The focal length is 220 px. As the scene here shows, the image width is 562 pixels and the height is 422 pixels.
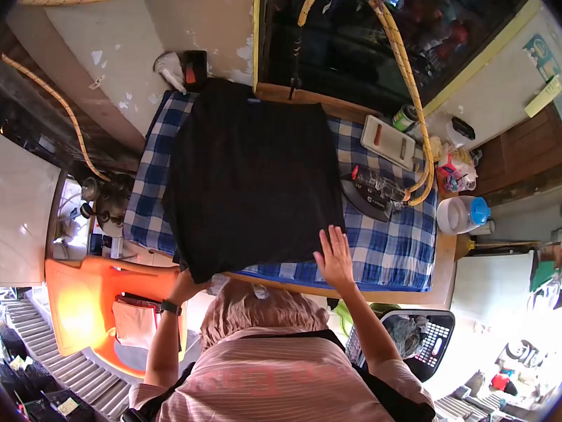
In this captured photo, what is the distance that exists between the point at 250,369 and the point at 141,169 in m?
0.620

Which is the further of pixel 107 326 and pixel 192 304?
pixel 192 304

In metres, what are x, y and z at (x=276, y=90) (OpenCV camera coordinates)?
(-0.017, -0.427, 0.687)

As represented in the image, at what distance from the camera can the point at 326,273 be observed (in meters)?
0.512

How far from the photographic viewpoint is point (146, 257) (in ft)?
4.033

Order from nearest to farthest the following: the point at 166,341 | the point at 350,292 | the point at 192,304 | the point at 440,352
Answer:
the point at 166,341 < the point at 350,292 < the point at 440,352 < the point at 192,304

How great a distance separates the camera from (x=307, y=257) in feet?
1.895

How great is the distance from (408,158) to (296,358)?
2.310ft

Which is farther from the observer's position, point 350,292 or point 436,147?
point 436,147

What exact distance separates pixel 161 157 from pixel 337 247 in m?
0.567

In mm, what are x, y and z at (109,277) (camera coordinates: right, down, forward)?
(-768, 307, 713)

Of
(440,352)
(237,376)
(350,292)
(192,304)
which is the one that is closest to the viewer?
(237,376)

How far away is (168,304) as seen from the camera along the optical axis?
1.425ft

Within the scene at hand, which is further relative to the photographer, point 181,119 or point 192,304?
point 192,304

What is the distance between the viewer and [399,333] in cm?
79.8

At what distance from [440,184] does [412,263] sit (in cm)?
35.8

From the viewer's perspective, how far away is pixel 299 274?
57.8 cm

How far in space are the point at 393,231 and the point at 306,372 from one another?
0.543 meters

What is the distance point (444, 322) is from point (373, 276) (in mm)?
663

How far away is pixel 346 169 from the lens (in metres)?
0.633

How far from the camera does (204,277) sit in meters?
0.531

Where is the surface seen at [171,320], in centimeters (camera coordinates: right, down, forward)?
(-25.0, 25.2, 40.4)

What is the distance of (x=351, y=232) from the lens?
0.604 m
